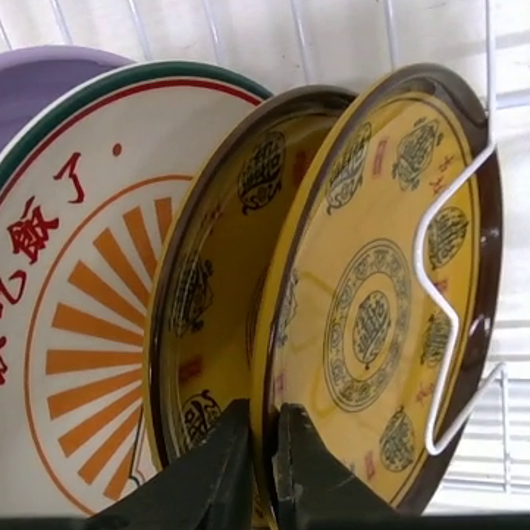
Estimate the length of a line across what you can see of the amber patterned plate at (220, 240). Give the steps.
Real size ≈ 9.8 cm
Opposite edges: (156, 460), (287, 92)
Size in the image = √((287 - 156)² + (460 - 92)²) = 391 px
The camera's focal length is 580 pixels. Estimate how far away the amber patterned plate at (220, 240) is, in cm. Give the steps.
Distance = focal length × real size / size in the image = 580 × 9.8 / 391 = 14.5 cm
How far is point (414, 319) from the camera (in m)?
0.202
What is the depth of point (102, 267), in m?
0.157
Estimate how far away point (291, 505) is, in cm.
8.1
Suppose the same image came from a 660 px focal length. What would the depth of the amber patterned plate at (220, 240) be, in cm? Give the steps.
Distance = focal length × real size / size in the image = 660 × 9.8 / 391 = 16.5 cm
